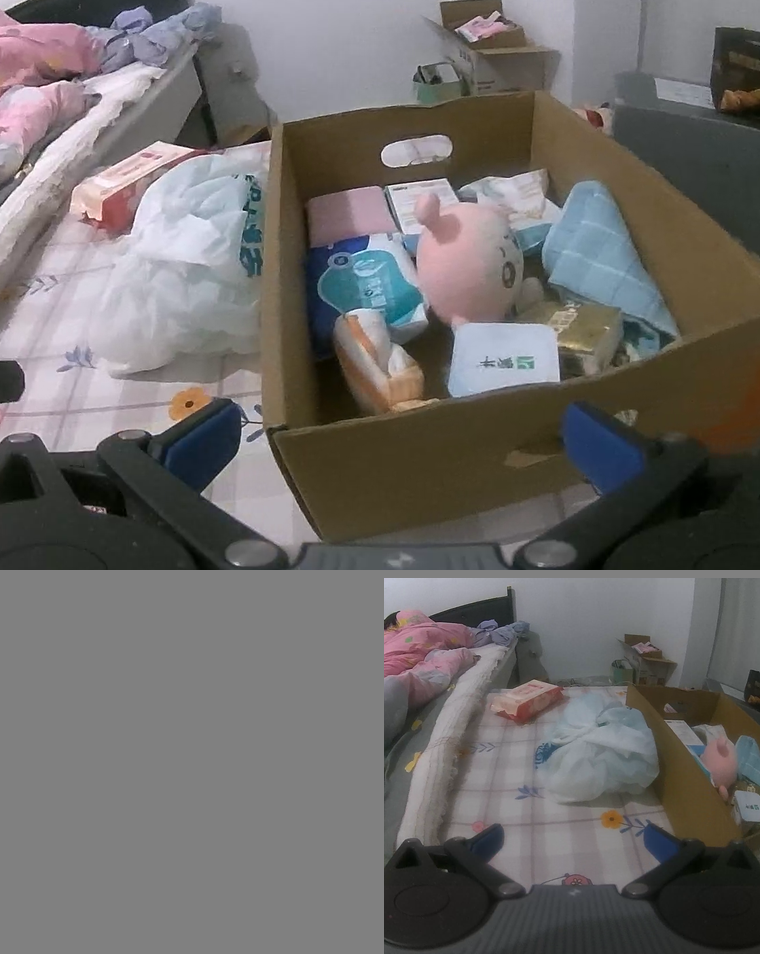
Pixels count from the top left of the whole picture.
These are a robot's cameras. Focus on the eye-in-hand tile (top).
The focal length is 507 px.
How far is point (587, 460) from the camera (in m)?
0.110
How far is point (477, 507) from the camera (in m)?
0.277
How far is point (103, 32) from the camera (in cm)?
150.7
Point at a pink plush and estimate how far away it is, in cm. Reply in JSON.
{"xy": [473, 266], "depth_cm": 35.3}
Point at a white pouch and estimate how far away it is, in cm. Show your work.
Position in the image: (504, 363)
Endpoints: (449, 362), (558, 352)
Apparent size = sqrt((558 - 449)^2 + (362 - 352)^2) = 109 px
Real size: about 6.5 cm
Depth = focal length * real size / apparent size = 507 * 6.5 / 109 = 30.2 cm
